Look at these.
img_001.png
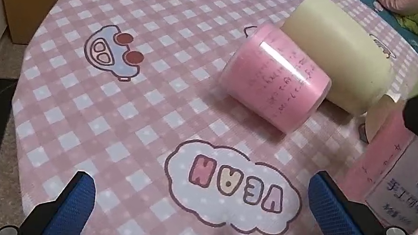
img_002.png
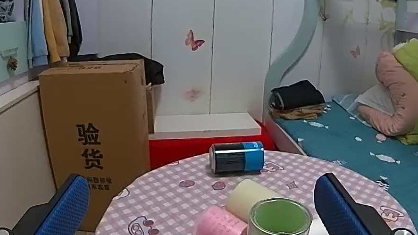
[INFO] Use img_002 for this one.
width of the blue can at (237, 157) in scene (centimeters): 7
